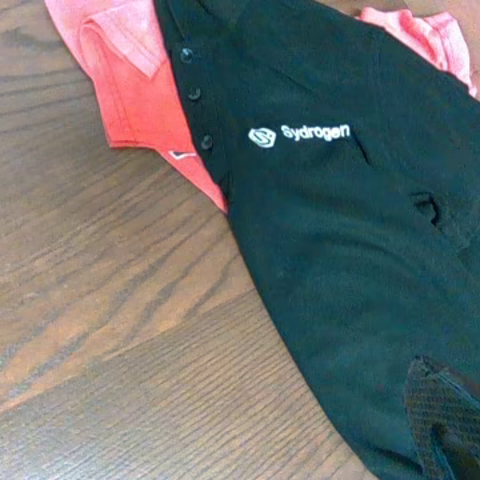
how far do the fingers have to go forward to get to the black polo shirt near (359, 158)
Report lengths in cm.
28.1 cm
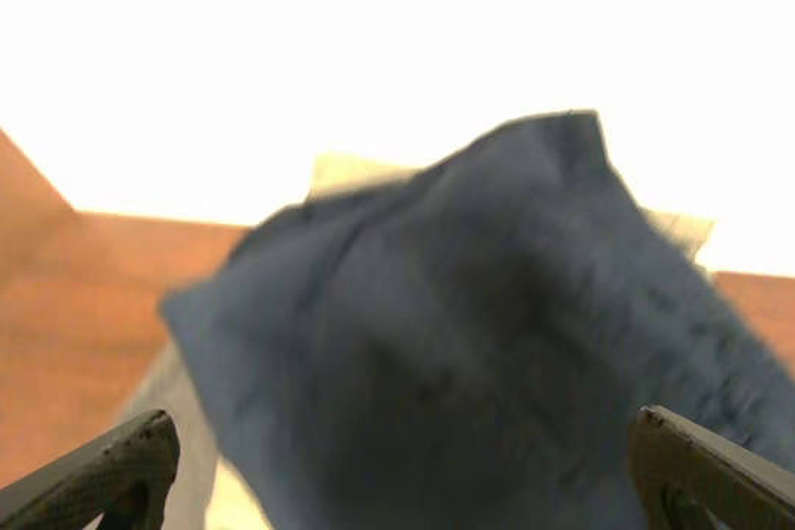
how far do the fingers have to go forward to get to the navy cloth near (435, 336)
Report lengths in cm.
12.6 cm
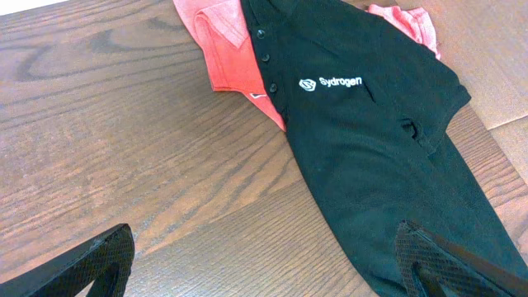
how far do the fingers have to go forward to get to the black polo shirt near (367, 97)
Report lengths in cm.
28.0 cm
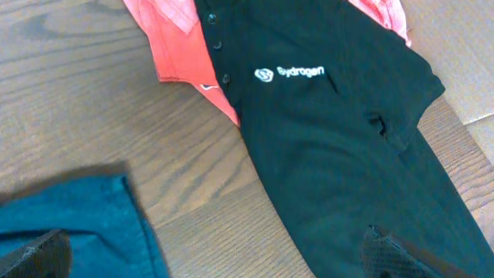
how far do the fingers have to go forward to get to the black polo shirt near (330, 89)
Report lengths in cm.
28.1 cm
